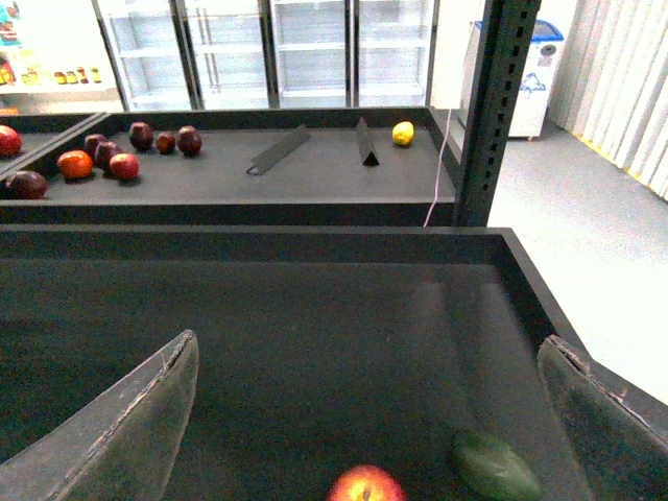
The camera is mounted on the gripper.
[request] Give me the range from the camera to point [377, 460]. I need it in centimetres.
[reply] 47.5 centimetres.
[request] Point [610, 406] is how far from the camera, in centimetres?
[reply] 7.7 centimetres.
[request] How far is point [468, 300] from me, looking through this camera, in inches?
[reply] 28.1 inches.
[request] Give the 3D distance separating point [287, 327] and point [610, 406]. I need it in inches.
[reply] 23.9 inches.
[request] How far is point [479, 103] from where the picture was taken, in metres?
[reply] 0.682 metres.
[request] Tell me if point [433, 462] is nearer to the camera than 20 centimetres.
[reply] Nope.
